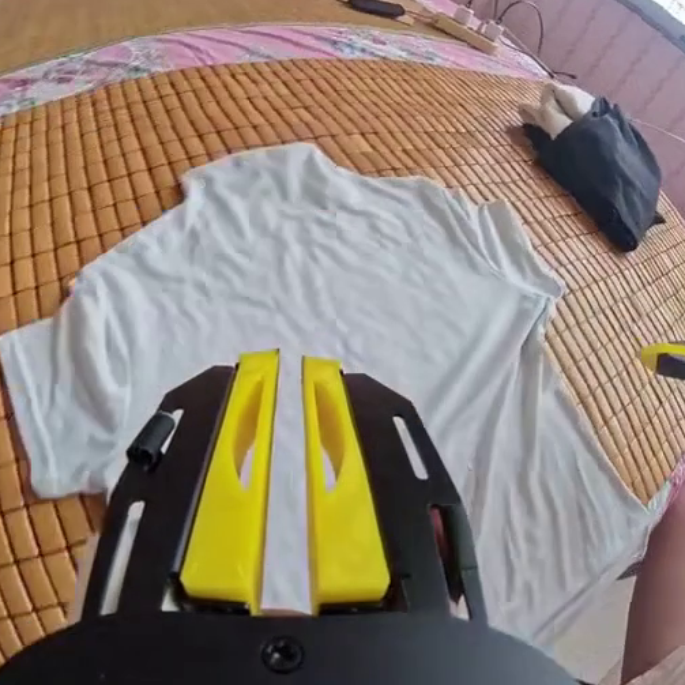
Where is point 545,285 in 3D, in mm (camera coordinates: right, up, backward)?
(267, 75, -468)

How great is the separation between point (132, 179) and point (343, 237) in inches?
10.05

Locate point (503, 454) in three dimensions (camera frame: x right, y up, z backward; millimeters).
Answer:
(157, -106, -348)

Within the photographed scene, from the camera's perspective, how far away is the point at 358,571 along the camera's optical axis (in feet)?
0.20

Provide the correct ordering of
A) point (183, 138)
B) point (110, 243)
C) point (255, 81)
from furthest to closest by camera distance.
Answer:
point (255, 81) → point (183, 138) → point (110, 243)

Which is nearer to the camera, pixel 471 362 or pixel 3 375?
pixel 3 375

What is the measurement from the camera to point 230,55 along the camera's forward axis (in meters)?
0.55

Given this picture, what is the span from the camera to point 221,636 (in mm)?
45

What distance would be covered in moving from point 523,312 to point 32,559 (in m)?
0.55

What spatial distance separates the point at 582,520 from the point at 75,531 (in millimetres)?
475

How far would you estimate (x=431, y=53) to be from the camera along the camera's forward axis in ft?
2.44

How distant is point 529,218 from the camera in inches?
20.70

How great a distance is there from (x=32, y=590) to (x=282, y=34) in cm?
93.0

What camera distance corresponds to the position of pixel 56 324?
0.29 m

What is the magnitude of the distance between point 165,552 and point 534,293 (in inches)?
19.29

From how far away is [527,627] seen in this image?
0.924 ft

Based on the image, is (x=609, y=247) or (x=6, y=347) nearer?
(x=6, y=347)

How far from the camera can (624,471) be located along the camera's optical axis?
1.255 feet

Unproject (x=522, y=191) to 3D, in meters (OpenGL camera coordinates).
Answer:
(0.292, 0.239, -0.559)

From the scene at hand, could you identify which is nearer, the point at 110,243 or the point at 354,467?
the point at 354,467

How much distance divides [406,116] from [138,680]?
684mm

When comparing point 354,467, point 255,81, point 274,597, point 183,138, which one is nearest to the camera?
point 354,467

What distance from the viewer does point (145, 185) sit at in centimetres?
37.8
